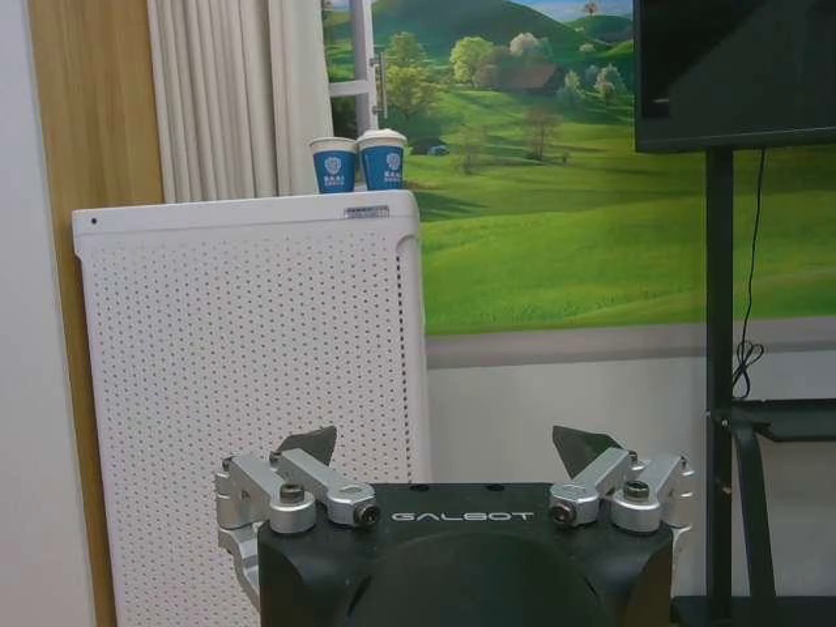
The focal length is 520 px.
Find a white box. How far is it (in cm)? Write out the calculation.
Pixel: (248, 392)
Edge pixels: (99, 423), (426, 401)
Size in the image = sqrt((426 - 99)^2 + (423 - 401)^2) = 328 px
True size ≈ 54.8 cm
Distance from the camera = focal length * true size / size in the image = 520 * 54.8 / 328 = 86.9 cm
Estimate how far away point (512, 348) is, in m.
1.29
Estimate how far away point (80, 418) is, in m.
0.86
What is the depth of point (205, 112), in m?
1.14
